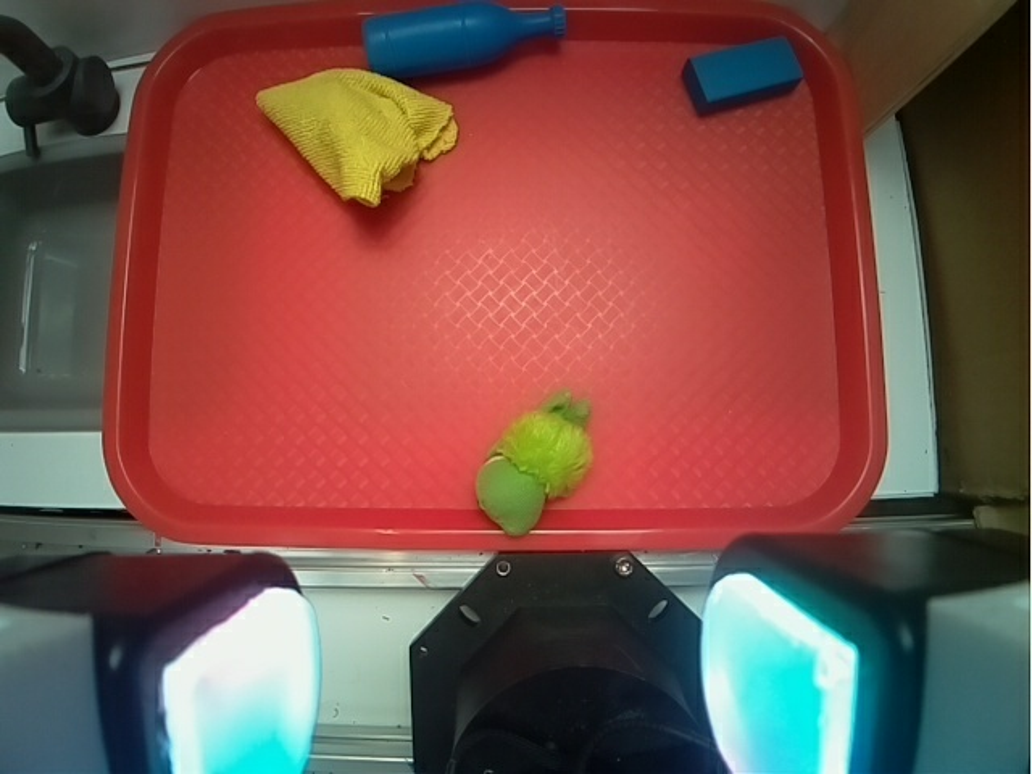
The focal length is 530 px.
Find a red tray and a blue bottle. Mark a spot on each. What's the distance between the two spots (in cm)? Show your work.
Red tray: pixel (486, 523), depth ≈ 27.6 cm
Blue bottle: pixel (460, 36), depth ≈ 28.1 cm
Difference across the image ≈ 26.3 cm
Depth difference = 28.1 − 27.6 = 0.5 cm
Straight-line distance = √(difference across the image² + depth difference²) = √(26.3² + 0.5²) = 26.3 cm
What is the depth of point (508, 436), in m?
0.27
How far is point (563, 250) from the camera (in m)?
0.29
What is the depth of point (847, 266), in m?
0.28
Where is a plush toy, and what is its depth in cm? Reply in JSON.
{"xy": [536, 465], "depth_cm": 26.1}
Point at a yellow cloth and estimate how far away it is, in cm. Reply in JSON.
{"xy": [358, 131], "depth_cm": 26.7}
